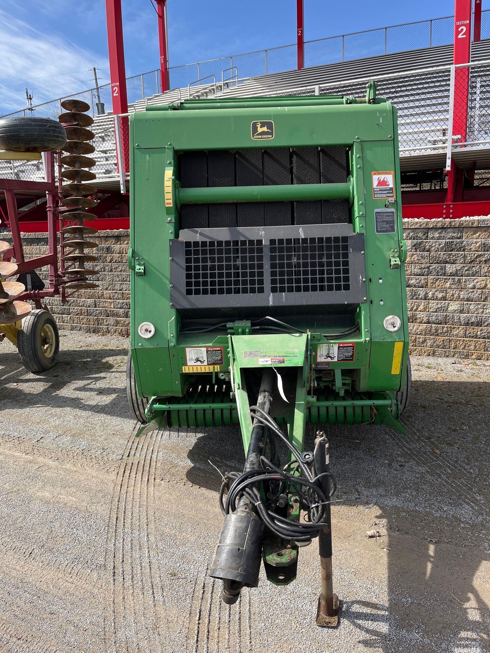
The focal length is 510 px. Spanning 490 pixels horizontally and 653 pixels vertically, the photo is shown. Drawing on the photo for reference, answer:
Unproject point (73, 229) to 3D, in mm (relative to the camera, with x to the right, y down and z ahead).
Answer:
(-2830, -1603, 8508)

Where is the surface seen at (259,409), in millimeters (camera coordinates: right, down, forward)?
(81, 466, 2881)

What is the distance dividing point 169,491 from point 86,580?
1127 millimetres

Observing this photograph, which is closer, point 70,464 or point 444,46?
point 70,464

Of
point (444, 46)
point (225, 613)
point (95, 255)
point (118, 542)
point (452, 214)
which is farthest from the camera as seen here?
point (444, 46)

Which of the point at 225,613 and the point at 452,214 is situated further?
the point at 452,214

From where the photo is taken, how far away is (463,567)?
3162mm

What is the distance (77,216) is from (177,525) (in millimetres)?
6110

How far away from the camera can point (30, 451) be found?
16.7 feet

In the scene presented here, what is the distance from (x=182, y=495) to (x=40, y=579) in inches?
48.8

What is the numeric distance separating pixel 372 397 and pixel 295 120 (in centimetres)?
234

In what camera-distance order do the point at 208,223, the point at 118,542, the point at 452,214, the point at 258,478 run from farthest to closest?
1. the point at 452,214
2. the point at 208,223
3. the point at 118,542
4. the point at 258,478

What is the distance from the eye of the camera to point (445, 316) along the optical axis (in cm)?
767

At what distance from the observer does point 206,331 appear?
4.22 meters

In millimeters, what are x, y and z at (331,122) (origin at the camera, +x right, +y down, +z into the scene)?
(681, -1605, 4051)

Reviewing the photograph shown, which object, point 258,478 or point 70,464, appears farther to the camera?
point 70,464

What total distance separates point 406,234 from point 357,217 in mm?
4100

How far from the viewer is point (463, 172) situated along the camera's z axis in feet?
33.4

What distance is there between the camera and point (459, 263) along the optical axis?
24.6ft

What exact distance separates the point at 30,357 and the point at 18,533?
4.32 m

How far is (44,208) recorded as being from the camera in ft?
46.9

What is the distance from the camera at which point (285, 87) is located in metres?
20.3

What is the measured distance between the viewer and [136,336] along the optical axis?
402 centimetres
